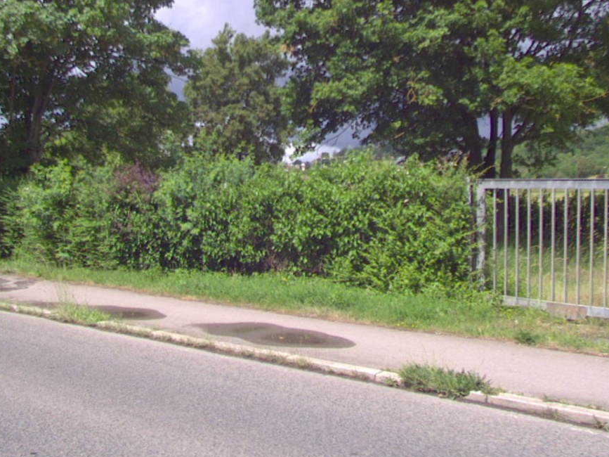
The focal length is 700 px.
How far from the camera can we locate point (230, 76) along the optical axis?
37648mm

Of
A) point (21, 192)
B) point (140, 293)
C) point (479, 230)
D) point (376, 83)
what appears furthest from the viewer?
point (376, 83)

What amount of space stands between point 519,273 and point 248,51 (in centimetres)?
3286

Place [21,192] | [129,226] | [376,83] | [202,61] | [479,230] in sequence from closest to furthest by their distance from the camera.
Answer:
[479,230], [129,226], [21,192], [376,83], [202,61]

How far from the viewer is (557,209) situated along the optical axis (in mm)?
9373

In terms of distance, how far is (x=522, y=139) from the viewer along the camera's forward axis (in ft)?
70.9

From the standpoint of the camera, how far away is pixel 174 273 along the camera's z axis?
43.8 feet

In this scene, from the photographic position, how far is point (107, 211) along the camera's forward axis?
45.4 ft

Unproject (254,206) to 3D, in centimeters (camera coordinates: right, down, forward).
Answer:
(-87, -36, 1193)

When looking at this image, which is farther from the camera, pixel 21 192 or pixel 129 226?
pixel 21 192

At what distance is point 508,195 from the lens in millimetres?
9735

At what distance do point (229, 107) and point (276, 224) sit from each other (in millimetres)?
25928

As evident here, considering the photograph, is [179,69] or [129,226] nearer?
[129,226]

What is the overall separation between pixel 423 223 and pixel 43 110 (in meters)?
13.3

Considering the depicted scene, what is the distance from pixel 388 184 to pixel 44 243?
27.2 feet

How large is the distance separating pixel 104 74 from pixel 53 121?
7.92 feet

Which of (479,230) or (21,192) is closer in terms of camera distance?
(479,230)

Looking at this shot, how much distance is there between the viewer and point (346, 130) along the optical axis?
70.4ft

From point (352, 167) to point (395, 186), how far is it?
1.08 m

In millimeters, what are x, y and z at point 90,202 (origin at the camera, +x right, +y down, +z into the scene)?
(-4514, -531, 14458)

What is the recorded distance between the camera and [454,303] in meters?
9.54

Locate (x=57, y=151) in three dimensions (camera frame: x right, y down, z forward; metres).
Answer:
(-8.56, -2.58, 23.57)

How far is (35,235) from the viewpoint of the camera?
1579 centimetres
